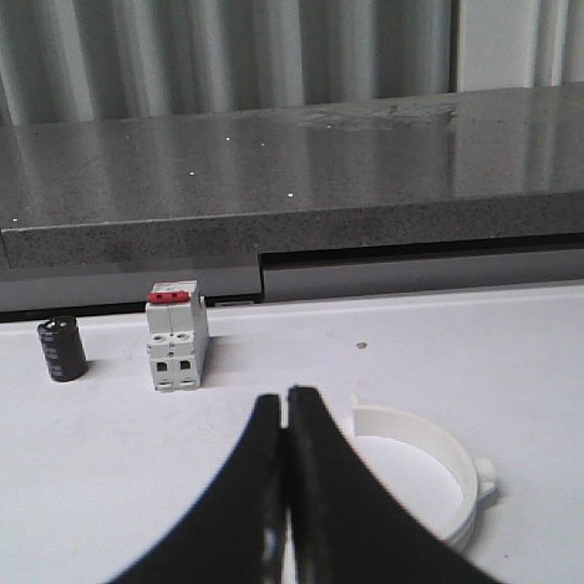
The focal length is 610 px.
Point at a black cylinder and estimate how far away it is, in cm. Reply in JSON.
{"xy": [61, 350], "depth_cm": 48.7}
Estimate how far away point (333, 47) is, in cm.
103.9
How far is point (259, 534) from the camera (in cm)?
7.0
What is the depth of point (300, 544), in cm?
9.2
